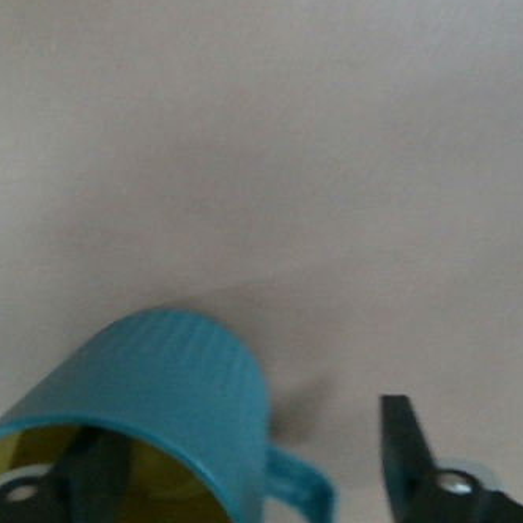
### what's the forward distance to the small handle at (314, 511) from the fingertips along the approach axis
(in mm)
36 millimeters more.

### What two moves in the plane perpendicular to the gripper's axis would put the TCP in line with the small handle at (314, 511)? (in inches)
It's 0.7 inches right and 2.0 inches down.

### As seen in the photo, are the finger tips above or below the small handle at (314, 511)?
In the photo, the finger tips are above the small handle at (314, 511).

